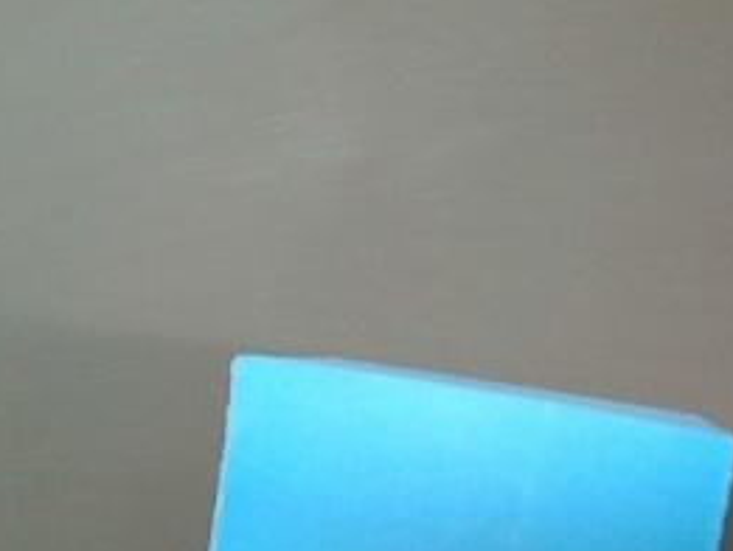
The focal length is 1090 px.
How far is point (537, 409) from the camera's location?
125 mm

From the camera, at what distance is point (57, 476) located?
0.756ft

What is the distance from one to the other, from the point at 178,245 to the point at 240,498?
10.5cm

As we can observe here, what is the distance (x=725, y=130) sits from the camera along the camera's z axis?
216 mm

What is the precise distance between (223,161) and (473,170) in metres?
0.051

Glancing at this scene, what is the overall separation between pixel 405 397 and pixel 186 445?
10.8 centimetres

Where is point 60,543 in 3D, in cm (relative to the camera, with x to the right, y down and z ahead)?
(-6.1, 5.4, 22.9)

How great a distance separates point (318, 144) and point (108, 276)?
5.1 cm

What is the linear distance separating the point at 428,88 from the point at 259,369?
0.108 metres

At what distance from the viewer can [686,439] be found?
0.121 metres

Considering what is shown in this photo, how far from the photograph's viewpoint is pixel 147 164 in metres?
0.232

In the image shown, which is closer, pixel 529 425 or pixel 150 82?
pixel 529 425

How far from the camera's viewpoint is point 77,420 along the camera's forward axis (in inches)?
9.08

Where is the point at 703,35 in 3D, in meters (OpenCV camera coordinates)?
(0.069, -0.050, 0.218)

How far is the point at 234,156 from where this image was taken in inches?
9.04

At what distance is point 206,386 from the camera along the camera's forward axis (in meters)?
0.227

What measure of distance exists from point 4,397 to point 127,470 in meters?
0.030

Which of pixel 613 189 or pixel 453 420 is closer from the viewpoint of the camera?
pixel 453 420

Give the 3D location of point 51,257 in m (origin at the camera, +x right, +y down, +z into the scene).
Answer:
(-0.063, -0.004, 0.234)

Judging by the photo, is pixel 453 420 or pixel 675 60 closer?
pixel 453 420

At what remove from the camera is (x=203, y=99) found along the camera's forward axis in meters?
0.231
